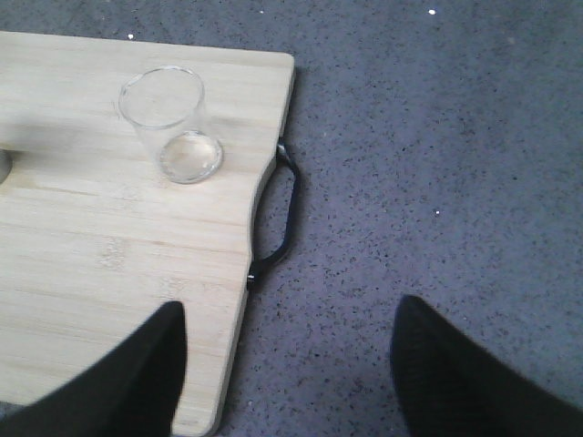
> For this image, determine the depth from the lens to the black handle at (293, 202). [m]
0.30
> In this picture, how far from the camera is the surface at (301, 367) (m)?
0.25
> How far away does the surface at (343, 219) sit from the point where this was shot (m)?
0.30
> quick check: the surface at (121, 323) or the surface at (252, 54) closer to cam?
surface at (121, 323)
